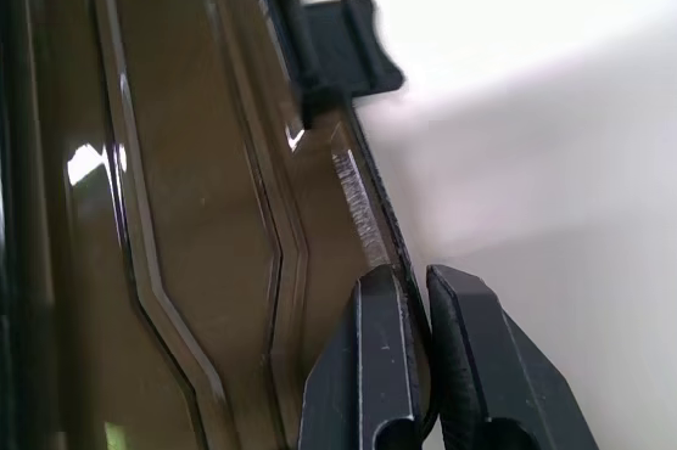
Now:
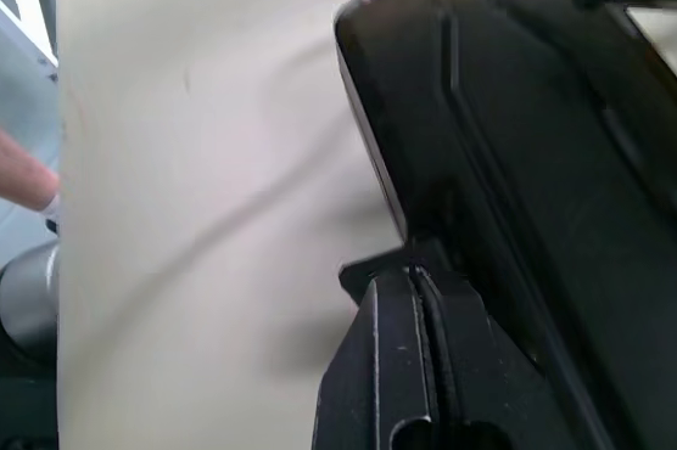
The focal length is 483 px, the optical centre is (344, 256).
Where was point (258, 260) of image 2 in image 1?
out of view
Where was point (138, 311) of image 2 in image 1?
out of view
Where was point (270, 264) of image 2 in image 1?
out of view
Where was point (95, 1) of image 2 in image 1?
out of view
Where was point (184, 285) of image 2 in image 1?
out of view
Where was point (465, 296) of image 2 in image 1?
on the gripper
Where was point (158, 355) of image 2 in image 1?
out of view
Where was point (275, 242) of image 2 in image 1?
out of view
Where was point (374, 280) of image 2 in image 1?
on the gripper
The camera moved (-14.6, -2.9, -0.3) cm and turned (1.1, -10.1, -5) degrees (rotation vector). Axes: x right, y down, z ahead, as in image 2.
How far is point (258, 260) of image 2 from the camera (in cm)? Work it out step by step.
In image 1: out of view, so can't triangulate
Depth ≈ 15.4 cm
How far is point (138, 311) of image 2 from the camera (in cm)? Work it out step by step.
In image 1: out of view, so can't triangulate
Depth ≈ 15.3 cm
